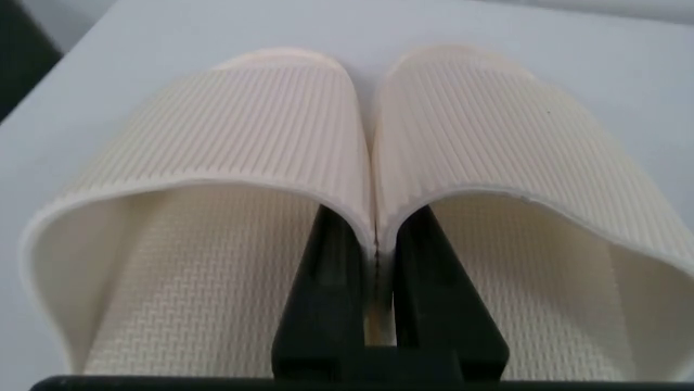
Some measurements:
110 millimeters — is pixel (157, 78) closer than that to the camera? No
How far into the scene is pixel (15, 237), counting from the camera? 193 millimeters
